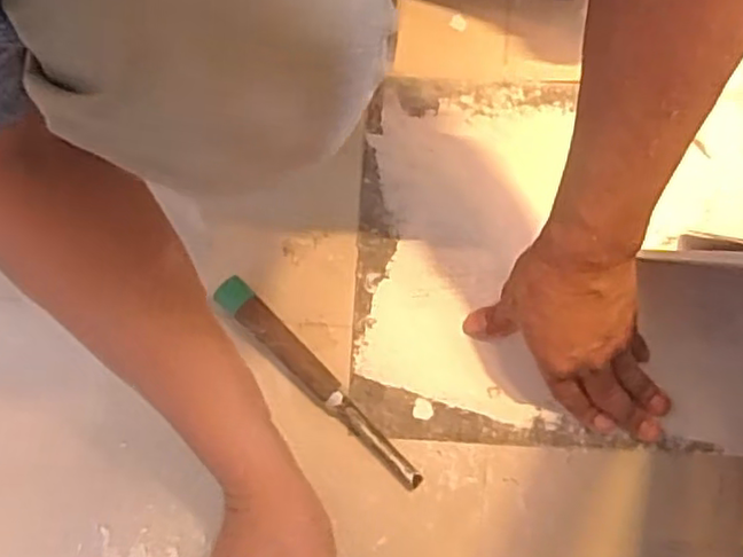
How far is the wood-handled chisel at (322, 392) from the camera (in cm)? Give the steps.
Endpoints: (221, 283), (421, 483)
Real span: about 20.8 cm
Span in the image = sqrt((421 - 221)^2 + (483 - 283)^2) = 283 px
Focal length: about 730 px
Distance from the camera = focal length * real span / span in the image = 730 * 20.8 / 283 = 53.7 cm
